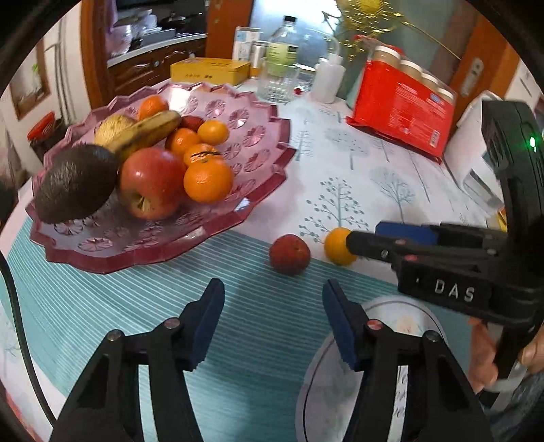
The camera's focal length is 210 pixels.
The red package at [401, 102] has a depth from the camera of 307 millimetres.
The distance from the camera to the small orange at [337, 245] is 178 millimetres.
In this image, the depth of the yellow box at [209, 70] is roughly 365 millimetres.
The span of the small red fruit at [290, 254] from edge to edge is 34 millimetres.
